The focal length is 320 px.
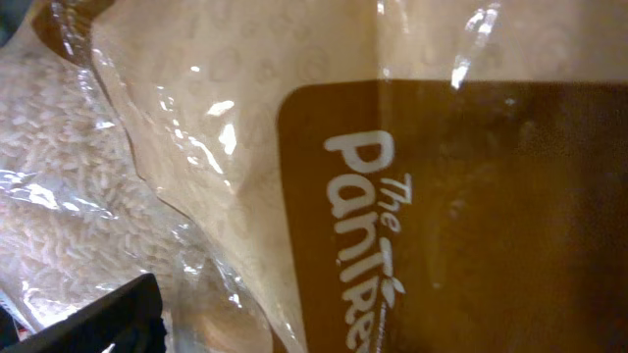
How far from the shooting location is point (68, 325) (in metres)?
0.063

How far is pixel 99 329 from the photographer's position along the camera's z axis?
0.068 m

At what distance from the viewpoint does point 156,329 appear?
0.093 m

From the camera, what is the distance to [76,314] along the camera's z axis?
6.8cm

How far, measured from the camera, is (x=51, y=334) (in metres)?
0.060

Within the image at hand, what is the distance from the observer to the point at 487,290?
0.084 metres
